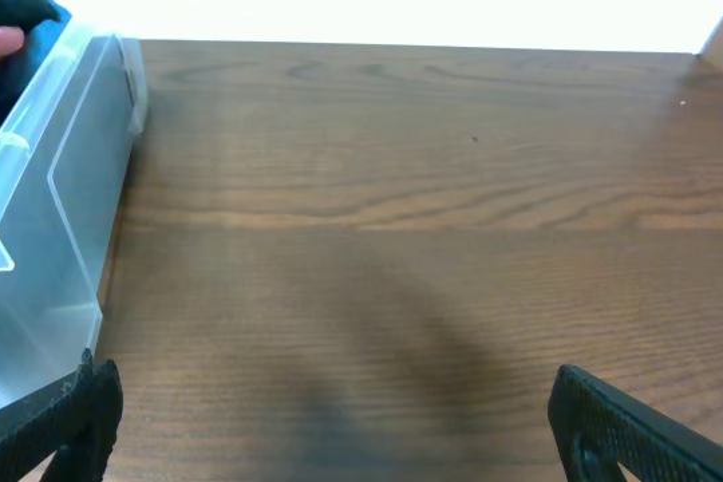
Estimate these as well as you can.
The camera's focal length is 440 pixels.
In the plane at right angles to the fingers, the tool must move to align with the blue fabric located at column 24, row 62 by 205 mm left and 60 mm up.
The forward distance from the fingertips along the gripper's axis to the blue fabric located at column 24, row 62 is 231 mm.
